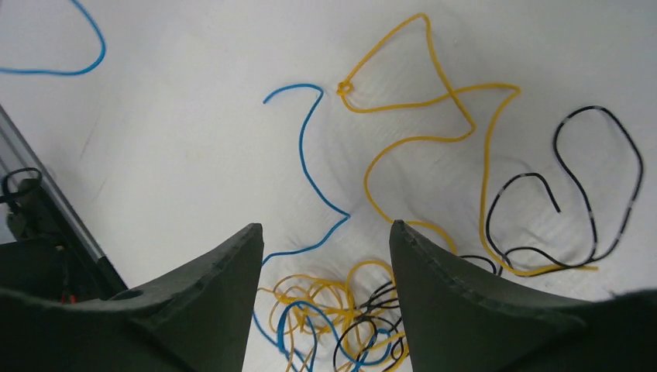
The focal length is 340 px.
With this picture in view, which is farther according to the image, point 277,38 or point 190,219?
point 190,219

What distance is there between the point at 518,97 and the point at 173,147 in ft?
0.780

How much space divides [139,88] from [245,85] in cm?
11.0

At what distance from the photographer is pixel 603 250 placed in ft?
0.500

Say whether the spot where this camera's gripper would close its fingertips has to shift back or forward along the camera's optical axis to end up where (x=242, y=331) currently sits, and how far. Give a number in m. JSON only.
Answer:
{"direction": "back", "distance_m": 0.036}

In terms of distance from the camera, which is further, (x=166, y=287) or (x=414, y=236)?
(x=414, y=236)

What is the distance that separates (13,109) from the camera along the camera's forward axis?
359 millimetres

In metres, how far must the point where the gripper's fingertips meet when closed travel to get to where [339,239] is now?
0.060

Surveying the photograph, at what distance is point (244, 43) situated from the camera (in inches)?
8.99

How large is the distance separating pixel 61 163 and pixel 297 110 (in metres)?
0.271

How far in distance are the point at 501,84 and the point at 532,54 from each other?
1.8 centimetres

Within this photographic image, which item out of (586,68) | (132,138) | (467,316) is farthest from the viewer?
(132,138)

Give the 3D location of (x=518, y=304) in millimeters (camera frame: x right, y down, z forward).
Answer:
(32, 20, 57)

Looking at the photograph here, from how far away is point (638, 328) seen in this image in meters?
0.034

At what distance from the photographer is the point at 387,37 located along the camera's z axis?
18.7cm

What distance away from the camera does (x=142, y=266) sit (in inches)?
11.22

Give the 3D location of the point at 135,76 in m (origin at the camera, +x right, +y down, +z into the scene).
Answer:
(-0.160, -0.094, 0.276)

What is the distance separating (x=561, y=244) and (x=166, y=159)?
0.883 ft

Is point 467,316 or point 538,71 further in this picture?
point 538,71

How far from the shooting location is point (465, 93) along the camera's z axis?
0.173 m

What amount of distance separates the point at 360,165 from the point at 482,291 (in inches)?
5.21

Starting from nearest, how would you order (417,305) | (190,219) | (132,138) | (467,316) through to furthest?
(467,316) → (417,305) → (190,219) → (132,138)

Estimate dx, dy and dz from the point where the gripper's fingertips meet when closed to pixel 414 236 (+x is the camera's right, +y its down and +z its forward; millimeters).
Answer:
(32, -1, -29)

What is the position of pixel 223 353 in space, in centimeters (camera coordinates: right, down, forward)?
(-3.0, 4.6, 9.3)

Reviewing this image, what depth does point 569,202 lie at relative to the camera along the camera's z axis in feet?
0.515

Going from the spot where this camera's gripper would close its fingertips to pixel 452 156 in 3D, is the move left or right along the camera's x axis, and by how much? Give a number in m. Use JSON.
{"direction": "right", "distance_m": 0.067}

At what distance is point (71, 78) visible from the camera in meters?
0.313
